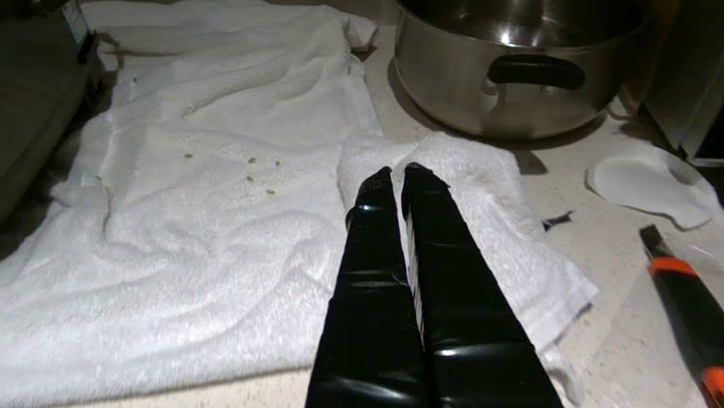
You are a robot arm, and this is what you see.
* **depth at the orange-and-black knife at [718, 345]:** 33.1 centimetres
* **the surface at [99, 125]/the surface at [461, 144] farther from lens:** the surface at [99, 125]
* **d(the orange-and-black knife at [718, 345], the surface at [566, 233]):** 13.2 centimetres
